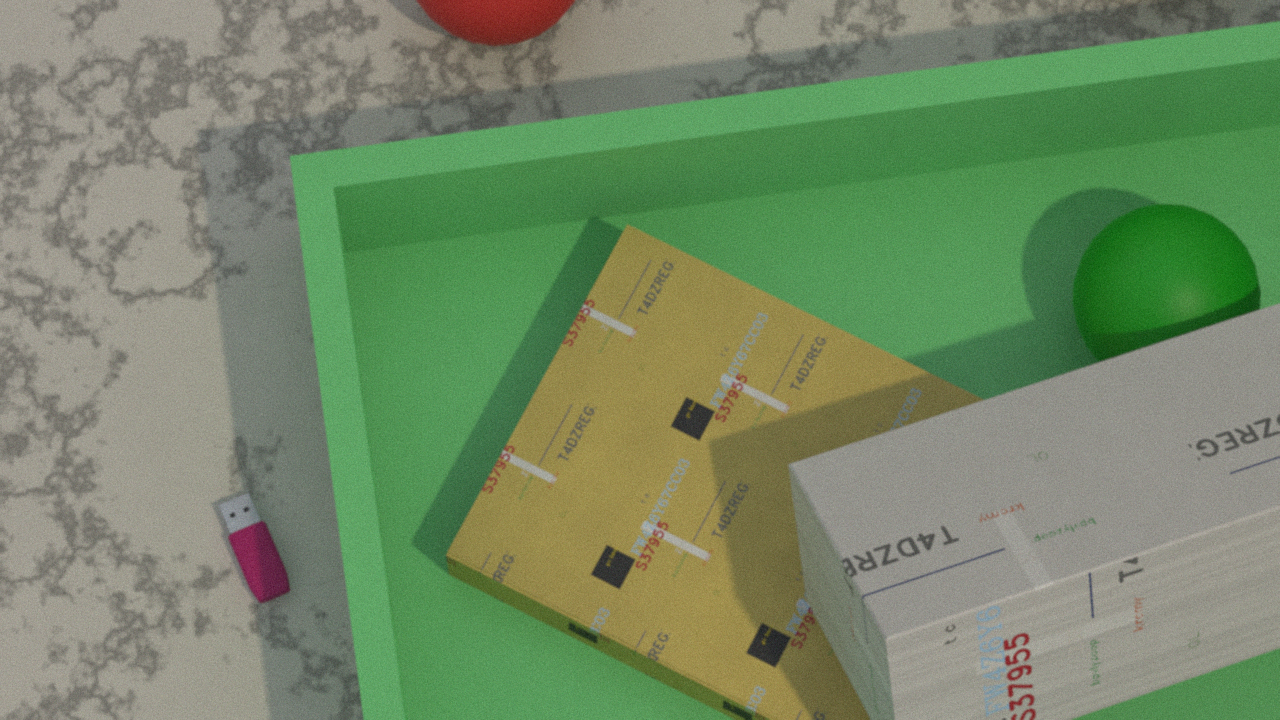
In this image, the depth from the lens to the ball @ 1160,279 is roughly 5.1 ft.
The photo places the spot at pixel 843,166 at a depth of 5.3 ft.
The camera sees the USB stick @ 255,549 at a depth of 5.2 ft.
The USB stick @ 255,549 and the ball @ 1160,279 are 1.1 ft apart.
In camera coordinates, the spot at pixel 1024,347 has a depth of 5.3 ft.
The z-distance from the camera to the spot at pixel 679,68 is 5.5 ft.
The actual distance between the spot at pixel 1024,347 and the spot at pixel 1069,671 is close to 0.6 ft.
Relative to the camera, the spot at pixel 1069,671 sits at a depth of 4.9 ft.
